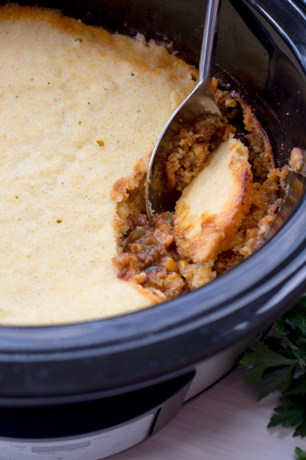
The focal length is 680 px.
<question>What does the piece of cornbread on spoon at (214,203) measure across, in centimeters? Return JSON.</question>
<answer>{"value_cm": 3.9}</answer>
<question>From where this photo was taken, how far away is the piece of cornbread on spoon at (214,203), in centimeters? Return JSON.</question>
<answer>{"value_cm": 40.1}</answer>
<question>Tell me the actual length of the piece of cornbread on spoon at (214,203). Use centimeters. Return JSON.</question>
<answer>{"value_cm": 7.5}</answer>
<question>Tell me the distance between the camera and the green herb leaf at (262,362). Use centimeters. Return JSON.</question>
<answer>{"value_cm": 41.5}</answer>
